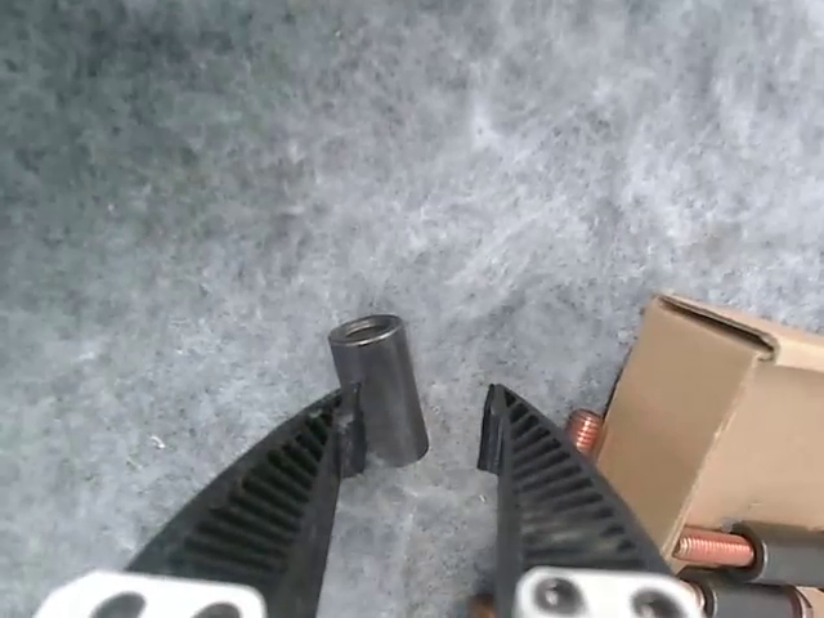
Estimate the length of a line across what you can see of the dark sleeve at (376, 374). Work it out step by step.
Real span ≈ 3.9 cm
Edges: (362, 317), (399, 465)
Span in the image = √((399 - 362)² + (465 - 317)²) = 153 px
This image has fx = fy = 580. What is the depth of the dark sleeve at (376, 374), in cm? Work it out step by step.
Distance from the camera = focal length · real span / span in the image = 580 · 3.9 / 153 = 14.8 cm
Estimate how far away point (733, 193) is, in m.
0.169
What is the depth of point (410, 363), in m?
0.143
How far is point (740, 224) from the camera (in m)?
0.172
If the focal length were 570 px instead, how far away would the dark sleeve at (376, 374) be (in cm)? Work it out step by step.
Distance from the camera = focal length · real span / span in the image = 570 · 3.9 / 153 = 14.5 cm
